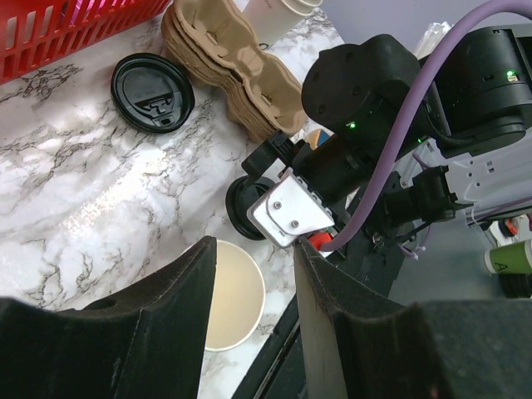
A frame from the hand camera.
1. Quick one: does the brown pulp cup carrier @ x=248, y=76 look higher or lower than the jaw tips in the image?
higher
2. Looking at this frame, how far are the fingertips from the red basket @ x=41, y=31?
around 11 inches
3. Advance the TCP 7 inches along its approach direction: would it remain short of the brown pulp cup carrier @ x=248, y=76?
yes
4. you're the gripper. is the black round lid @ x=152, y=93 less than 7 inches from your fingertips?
no
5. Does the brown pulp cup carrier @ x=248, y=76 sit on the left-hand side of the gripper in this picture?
yes
